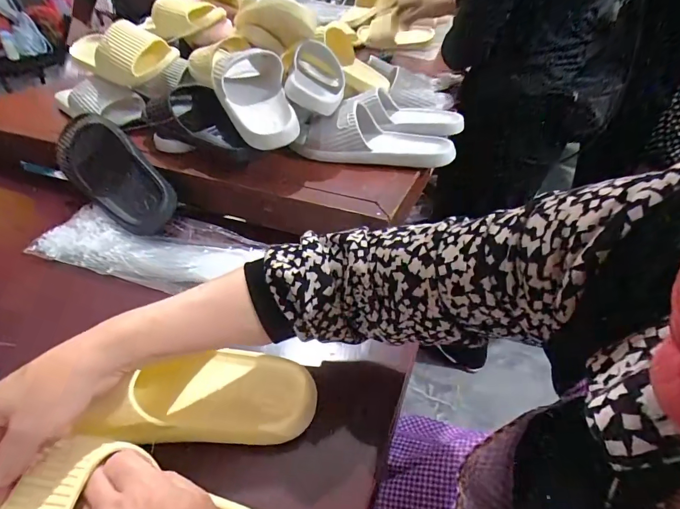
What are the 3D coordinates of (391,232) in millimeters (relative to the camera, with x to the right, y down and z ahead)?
(45, -19, 331)

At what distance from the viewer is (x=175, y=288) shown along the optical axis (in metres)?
0.495

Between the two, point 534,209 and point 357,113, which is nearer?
point 534,209

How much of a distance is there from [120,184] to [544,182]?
34.38 inches

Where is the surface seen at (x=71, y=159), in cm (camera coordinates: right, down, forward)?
(-40.0, -14.2, 57.1)

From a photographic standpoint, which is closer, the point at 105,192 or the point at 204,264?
the point at 204,264

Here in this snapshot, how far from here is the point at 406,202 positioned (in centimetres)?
56.1

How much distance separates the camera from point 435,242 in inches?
11.21

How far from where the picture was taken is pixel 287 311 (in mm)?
317

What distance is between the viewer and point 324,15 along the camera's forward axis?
1532mm

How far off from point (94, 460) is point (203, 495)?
8.4cm

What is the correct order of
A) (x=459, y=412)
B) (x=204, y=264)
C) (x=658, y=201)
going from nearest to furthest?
(x=658, y=201) → (x=204, y=264) → (x=459, y=412)

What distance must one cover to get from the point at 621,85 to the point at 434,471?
82.5cm

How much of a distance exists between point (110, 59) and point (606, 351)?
865 millimetres

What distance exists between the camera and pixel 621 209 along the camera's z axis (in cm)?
20.3

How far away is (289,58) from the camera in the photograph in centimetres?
76.5

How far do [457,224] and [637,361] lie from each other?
14.4 cm

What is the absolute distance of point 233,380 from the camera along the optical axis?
0.385m

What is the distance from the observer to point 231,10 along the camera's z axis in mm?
891

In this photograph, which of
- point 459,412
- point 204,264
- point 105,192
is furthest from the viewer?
point 459,412

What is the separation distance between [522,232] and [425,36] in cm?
124.9

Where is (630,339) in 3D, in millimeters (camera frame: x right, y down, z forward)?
(148, 43, 195)

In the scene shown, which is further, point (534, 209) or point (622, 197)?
point (534, 209)
